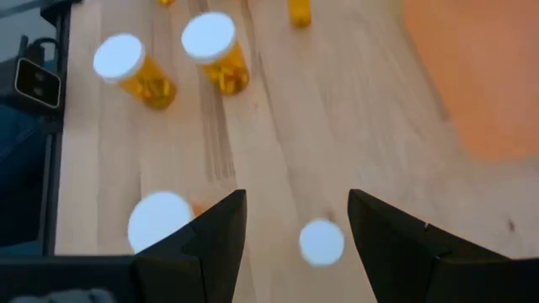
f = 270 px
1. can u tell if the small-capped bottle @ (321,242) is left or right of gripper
right
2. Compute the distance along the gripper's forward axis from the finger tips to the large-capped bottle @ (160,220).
about 5.6 cm
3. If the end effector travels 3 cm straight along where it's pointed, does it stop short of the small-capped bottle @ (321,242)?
yes
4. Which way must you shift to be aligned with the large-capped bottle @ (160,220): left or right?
left
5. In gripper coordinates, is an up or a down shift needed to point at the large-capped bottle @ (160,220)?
down
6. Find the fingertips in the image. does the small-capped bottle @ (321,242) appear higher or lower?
lower
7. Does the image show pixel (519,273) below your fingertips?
yes
